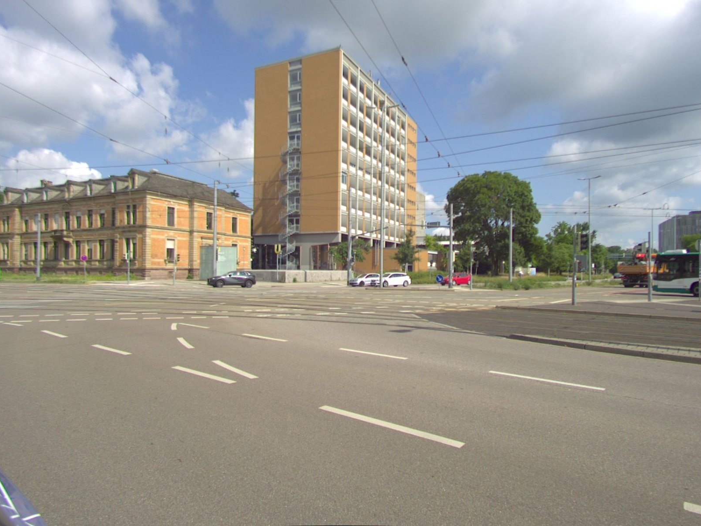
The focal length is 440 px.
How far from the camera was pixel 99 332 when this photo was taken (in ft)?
33.4

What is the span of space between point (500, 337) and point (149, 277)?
51.8 metres

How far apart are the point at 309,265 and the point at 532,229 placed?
40168 mm

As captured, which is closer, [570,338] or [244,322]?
[570,338]

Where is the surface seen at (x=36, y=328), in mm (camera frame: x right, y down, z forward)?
(-7691, 1570, 10559)

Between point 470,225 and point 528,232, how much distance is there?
975cm

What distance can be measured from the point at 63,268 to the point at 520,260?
6713 cm

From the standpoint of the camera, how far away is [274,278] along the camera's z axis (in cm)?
5191

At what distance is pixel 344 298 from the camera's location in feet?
80.3

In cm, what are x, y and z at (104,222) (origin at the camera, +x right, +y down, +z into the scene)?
(-3306, -529, 5815)

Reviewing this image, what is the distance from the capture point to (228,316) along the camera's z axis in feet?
48.2

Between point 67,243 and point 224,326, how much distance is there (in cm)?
6316

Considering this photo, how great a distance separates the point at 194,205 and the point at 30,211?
2853 cm

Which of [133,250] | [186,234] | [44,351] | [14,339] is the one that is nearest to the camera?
[44,351]

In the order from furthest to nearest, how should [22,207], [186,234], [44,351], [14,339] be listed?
[22,207] → [186,234] → [14,339] → [44,351]

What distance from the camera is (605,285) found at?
5068 cm

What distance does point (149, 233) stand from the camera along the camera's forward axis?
5366 centimetres

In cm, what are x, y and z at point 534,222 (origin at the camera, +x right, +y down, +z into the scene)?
(3246, -704, 7766)

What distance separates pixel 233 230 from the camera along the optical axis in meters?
67.7

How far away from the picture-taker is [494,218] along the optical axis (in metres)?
76.0

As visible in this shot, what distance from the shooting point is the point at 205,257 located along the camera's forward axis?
52.8 m

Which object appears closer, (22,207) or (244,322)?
(244,322)

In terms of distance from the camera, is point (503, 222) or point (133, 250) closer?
point (133, 250)
